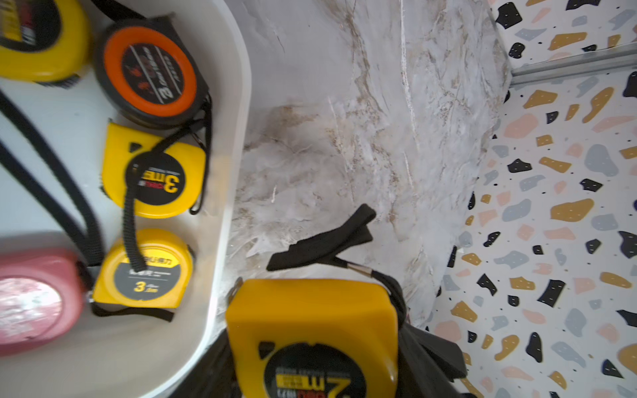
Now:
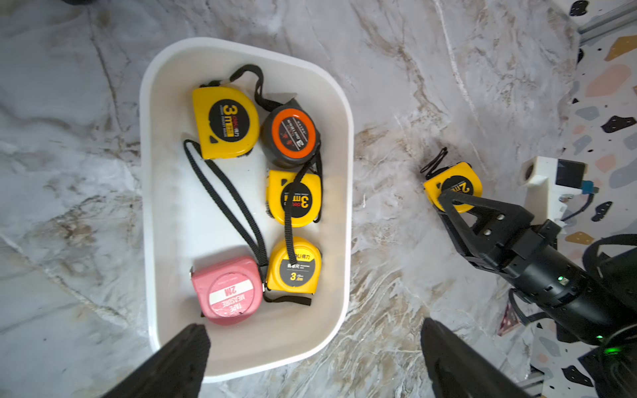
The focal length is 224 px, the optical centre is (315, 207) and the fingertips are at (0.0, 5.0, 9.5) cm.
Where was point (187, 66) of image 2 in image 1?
out of view
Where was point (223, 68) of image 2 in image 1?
out of view
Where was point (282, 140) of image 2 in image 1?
[128, 78]
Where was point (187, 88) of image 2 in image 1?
out of view
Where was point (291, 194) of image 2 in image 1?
[142, 169]
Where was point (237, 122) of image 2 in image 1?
[30, 17]
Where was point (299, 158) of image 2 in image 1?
[161, 116]
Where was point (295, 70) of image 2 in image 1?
out of view
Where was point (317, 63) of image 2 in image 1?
out of view
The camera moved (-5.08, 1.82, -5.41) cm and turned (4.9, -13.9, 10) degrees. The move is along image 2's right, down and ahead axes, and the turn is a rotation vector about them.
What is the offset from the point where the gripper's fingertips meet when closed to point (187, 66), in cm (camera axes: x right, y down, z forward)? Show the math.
In image 1: out of view, so can't triangulate
Depth: about 17.0 cm
Right of the camera: about -9.7 cm
Down from the camera: about -10.1 cm
From the fingertips = (right, down, depth) - fingertips = (-9.7, -10.1, 17.0) - (0.0, 5.0, 9.5) = (-9.7, -15.1, 7.5) cm
Is that point where the fingertips would close? no
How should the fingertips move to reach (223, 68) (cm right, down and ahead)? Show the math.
In image 1: out of view, so can't triangulate
Depth: about 18.1 cm
Right of the camera: about -7.4 cm
Down from the camera: about -10.6 cm
From the fingertips = (right, down, depth) - fingertips = (-7.4, -10.6, 18.1) - (0.0, 5.0, 9.5) = (-7.4, -15.6, 8.6) cm
Is that point where the fingertips would close? no
